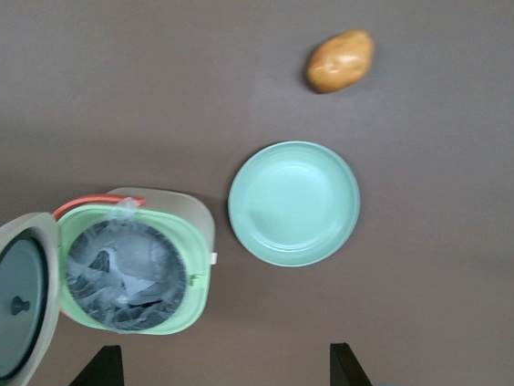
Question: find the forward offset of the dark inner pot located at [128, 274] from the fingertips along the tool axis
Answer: 0.266 m

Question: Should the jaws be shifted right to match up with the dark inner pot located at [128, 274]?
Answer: no

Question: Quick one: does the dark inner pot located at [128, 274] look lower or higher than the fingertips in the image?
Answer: higher

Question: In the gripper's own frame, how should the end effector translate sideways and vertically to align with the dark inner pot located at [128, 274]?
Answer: 0.142 m left, 0.047 m down

